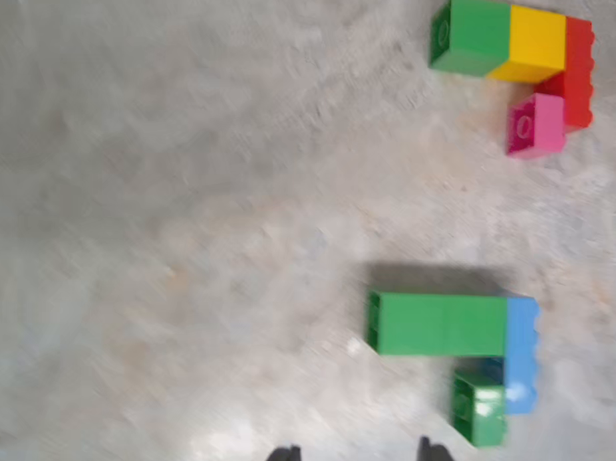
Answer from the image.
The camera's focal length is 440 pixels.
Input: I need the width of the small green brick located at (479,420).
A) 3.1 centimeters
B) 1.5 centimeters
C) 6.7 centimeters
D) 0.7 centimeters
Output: A
